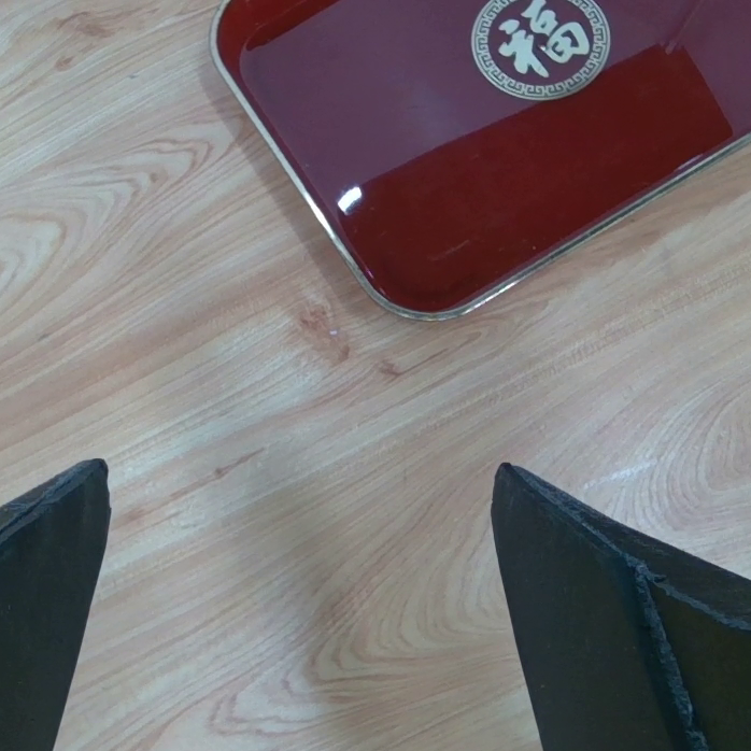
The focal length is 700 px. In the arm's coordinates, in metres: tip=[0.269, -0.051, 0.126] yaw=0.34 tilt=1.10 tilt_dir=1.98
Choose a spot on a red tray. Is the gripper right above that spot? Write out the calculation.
Red tray: pixel (477, 122)
Where the gripper would land: (342, 512)
Gap right in the picture ≈ 0.056 m
Gap up in the picture ≈ 0.156 m
Picture right, in the arm's axes = (cos(yaw), sin(yaw)) = (cos(0.34), sin(0.34)) = (0.943, 0.333)
Picture up, in the arm's axes = (-sin(yaw), cos(yaw)) = (-0.333, 0.943)
Move = gap right × picture right + gap up × picture up = 0.056 × (0.943, 0.333) + 0.156 × (-0.333, 0.943) = (0.001, 0.166) m
Target = tip + move = (0.269, -0.051) + (0.001, 0.166) = (0.270, 0.115) m
Distance to move = √(0.001² + 0.166²) = 0.166 m
Lined up (within 0.02 m)? 0.166 ≥ 0.02, so no
